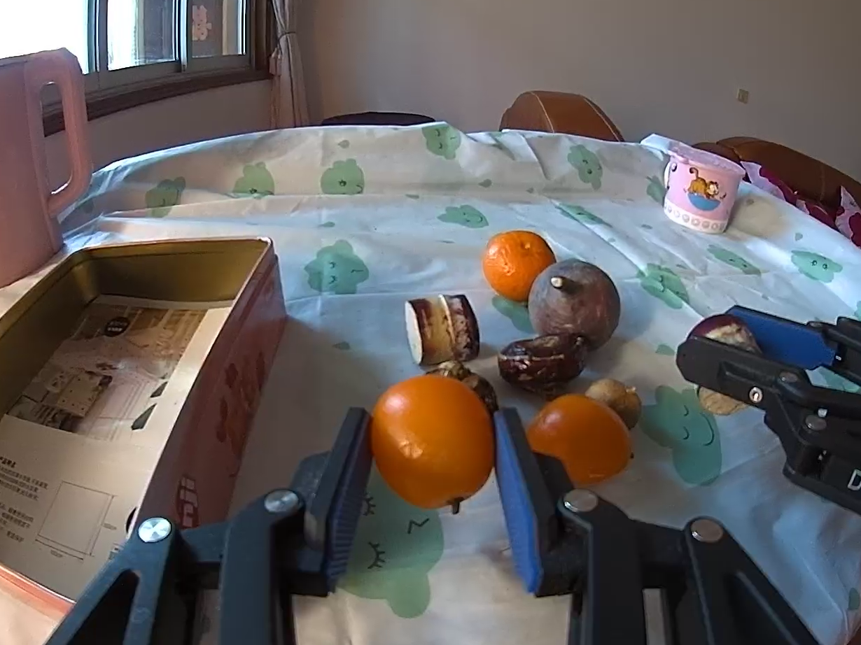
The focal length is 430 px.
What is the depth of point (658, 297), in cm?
27.0
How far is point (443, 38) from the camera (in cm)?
212.6
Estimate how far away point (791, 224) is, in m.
0.376
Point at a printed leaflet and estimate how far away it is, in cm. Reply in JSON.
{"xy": [80, 408], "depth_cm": 15.6}
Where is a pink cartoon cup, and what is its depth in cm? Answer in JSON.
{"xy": [703, 198], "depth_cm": 40.2}
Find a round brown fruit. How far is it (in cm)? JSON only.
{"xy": [575, 304], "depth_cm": 19.8}
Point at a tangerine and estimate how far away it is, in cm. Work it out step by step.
Position in the image: (517, 264)
Edges: (493, 291), (534, 233)
Size in pixels = √((534 - 493)² + (291 - 233)²) = 71 px
Real size ≈ 4.5 cm
Depth = focal length × real size / size in pixels = 430 × 4.5 / 71 = 27.3 cm
